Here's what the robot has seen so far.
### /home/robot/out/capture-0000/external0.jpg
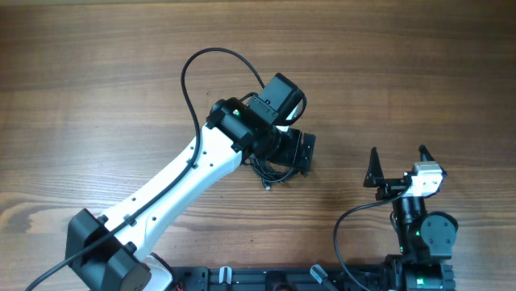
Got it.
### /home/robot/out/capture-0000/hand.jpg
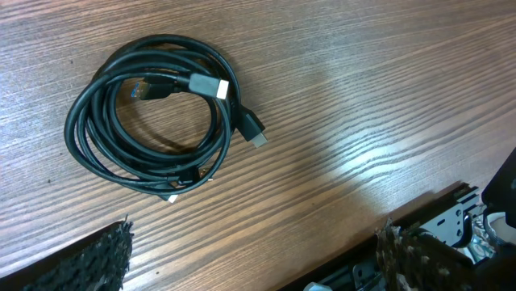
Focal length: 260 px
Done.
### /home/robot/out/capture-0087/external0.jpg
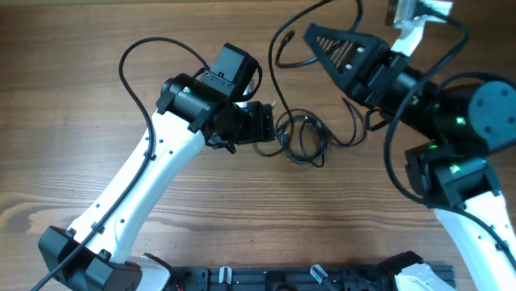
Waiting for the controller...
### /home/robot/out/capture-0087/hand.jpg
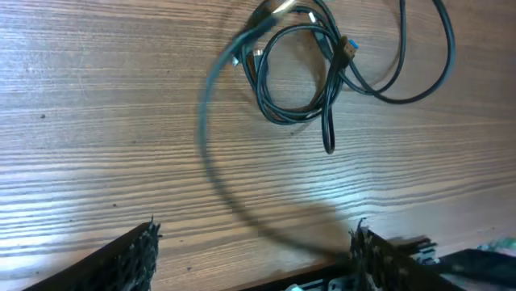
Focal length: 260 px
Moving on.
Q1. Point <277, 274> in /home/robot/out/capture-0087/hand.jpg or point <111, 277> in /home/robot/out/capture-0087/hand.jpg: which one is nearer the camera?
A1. point <111, 277> in /home/robot/out/capture-0087/hand.jpg

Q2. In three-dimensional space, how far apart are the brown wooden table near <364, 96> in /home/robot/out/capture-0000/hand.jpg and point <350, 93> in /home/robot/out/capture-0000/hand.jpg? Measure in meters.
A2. 0.020 m

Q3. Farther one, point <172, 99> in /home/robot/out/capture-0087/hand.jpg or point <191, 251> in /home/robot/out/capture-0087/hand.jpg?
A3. point <191, 251> in /home/robot/out/capture-0087/hand.jpg

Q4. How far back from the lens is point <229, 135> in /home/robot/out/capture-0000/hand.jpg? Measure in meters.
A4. 0.210 m

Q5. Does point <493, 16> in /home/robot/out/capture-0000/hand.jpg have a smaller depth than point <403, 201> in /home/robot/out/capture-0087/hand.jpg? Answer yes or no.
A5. yes

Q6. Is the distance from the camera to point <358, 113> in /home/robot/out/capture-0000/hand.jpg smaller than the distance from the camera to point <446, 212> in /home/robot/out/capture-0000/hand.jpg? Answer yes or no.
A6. yes

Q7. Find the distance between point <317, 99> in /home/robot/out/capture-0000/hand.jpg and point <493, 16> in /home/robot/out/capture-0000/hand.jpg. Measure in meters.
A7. 0.284 m

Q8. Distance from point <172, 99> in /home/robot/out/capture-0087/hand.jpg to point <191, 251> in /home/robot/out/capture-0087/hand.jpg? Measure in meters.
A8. 0.192 m

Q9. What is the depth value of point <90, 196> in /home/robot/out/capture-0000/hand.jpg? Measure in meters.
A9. 0.233 m

